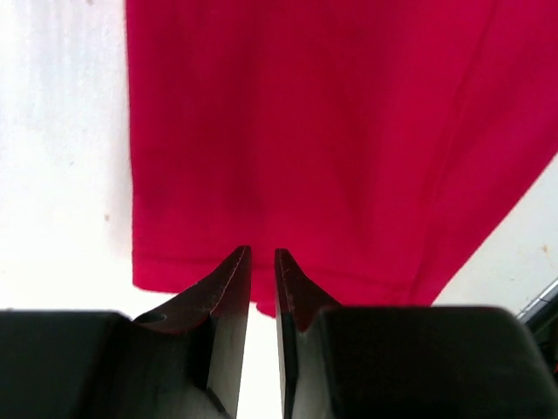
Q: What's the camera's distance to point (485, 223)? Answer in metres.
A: Roughly 0.17 m
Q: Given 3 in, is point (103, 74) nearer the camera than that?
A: No
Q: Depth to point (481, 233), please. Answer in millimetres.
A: Roughly 177 mm
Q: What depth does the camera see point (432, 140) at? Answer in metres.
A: Roughly 0.15 m
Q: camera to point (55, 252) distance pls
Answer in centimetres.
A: Roughly 18 cm
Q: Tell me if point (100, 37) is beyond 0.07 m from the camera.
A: Yes
